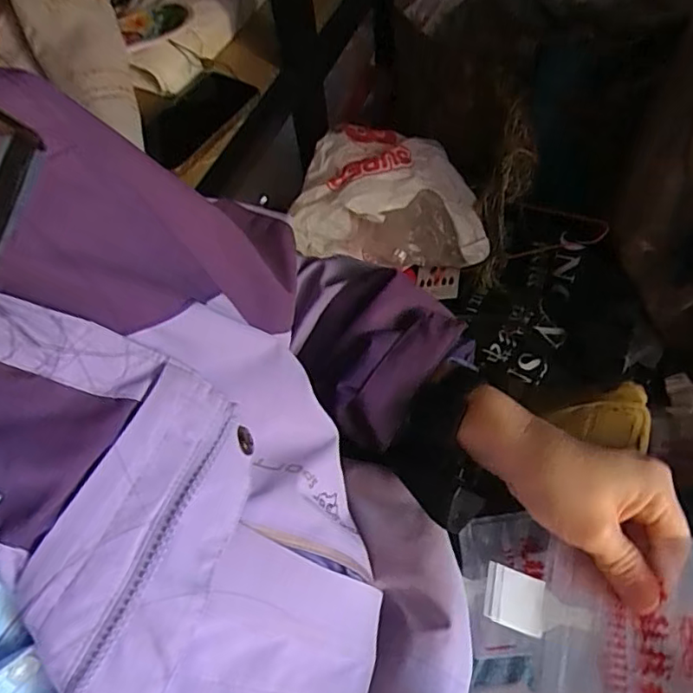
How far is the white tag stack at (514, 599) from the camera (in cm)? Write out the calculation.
Opposite edges: (490, 561), (540, 638)
True size ≈ 4.9 cm
Apparent size = √((540 − 490)² + (638 − 561)²) = 92 px
Focal length ≈ 570 px
Distance = focal length × true size / apparent size = 570 × 4.9 / 92 = 30.4 cm
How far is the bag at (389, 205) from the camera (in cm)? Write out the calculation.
Opposite edges: (288, 212), (489, 243)
True size ≈ 26.9 cm
Apparent size = √((489 − 288)² + (243 − 212)²) = 203 px
Distance = focal length × true size / apparent size = 570 × 26.9 / 203 = 75.5 cm
